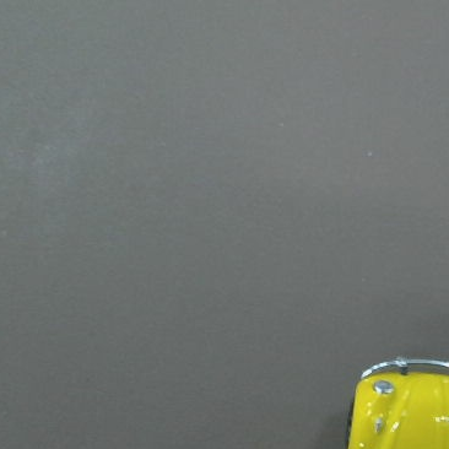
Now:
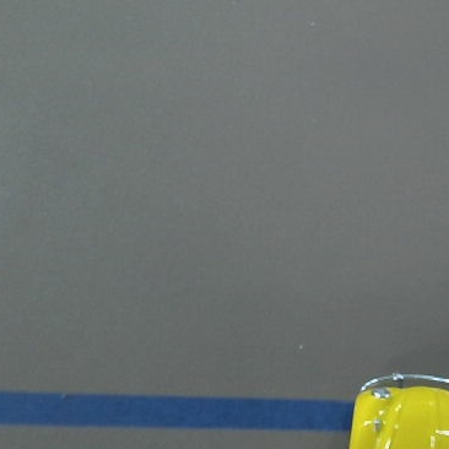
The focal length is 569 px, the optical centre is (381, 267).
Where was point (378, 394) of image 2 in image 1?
moved
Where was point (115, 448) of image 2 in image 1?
out of view
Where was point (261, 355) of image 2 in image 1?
out of view
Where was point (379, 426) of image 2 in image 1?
moved
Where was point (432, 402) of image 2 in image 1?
moved
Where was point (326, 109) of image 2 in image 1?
[360, 258]
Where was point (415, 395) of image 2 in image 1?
moved
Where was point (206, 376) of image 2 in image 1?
out of view
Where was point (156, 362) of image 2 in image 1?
out of view
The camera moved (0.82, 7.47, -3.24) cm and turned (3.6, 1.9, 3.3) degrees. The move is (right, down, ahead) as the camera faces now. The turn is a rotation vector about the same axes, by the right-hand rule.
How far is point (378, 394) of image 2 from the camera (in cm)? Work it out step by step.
Match in image 1: it moved, so can't triangulate
Depth ≈ 16.1 cm
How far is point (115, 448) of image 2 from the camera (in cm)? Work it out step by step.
Match in image 1: out of view, so can't triangulate
Depth ≈ 17.6 cm
